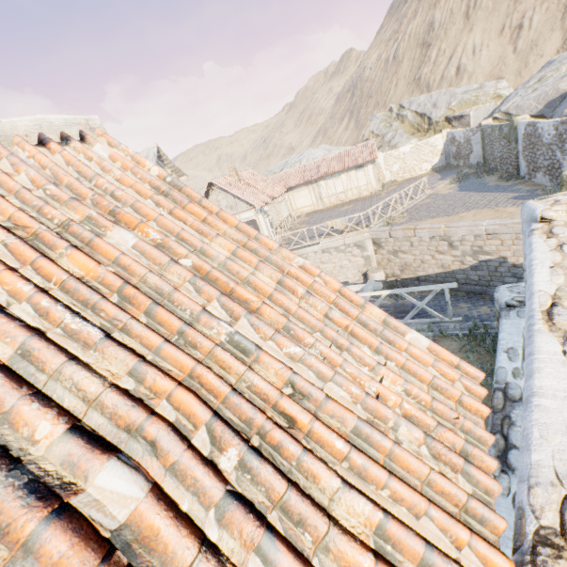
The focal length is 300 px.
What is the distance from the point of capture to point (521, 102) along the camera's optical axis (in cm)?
2088

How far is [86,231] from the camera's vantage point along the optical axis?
1.93 metres

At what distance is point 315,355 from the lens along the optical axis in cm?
200

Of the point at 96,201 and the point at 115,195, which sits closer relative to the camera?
the point at 96,201

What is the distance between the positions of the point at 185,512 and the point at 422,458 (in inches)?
51.4

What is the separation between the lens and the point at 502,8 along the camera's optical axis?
146 ft

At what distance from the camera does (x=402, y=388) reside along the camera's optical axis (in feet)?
6.84

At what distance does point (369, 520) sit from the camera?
1361mm

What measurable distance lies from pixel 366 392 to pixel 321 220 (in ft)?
79.8

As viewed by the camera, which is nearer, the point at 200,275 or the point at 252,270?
the point at 200,275

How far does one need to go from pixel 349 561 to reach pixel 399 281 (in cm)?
1763

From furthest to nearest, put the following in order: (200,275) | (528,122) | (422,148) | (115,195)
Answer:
(422,148) → (528,122) → (115,195) → (200,275)

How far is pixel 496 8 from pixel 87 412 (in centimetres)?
6860

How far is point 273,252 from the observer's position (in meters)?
2.68

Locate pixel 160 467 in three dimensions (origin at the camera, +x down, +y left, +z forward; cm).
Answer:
(76, 51, 123)

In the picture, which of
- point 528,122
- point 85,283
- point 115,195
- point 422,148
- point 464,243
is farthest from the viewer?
point 422,148

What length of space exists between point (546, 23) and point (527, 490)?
5925 cm

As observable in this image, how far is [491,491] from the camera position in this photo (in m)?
1.72

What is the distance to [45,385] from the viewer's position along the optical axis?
1285mm

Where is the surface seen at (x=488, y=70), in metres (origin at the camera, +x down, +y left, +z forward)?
(-29.47, -28.40, 42.00)

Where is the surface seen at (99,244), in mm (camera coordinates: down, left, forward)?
(-247, 1182, 1909)

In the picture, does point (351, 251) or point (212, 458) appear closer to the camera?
point (212, 458)

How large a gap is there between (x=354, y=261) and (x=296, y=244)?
414cm
